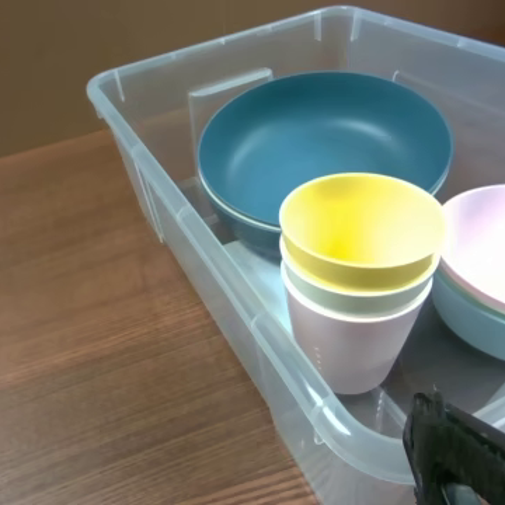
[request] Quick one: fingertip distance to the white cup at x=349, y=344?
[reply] I'd put it at 0.158 meters.
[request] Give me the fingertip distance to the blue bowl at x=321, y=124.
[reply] Approximately 0.389 meters.
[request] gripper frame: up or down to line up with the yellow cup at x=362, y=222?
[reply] Go down.
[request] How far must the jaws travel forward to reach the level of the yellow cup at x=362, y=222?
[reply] It's 0.156 meters.
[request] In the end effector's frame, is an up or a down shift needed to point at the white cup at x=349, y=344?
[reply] Shift down.
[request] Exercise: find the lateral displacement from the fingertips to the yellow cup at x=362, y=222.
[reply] Best guess: 0.093 meters right.
